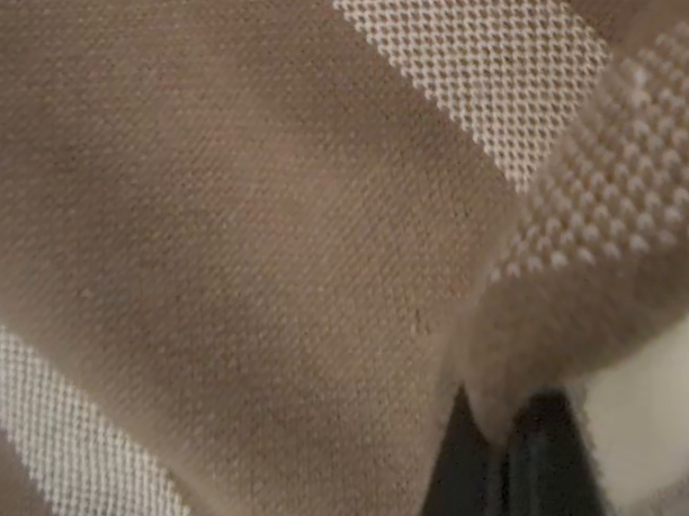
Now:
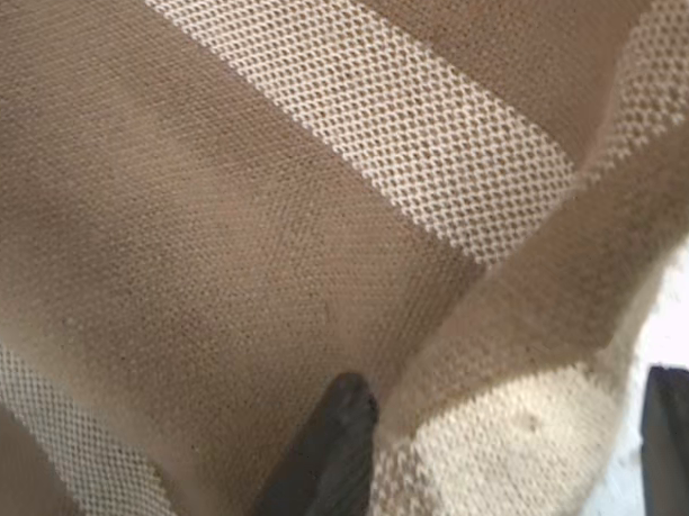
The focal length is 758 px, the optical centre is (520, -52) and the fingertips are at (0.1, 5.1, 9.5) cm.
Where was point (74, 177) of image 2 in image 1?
[104, 113]
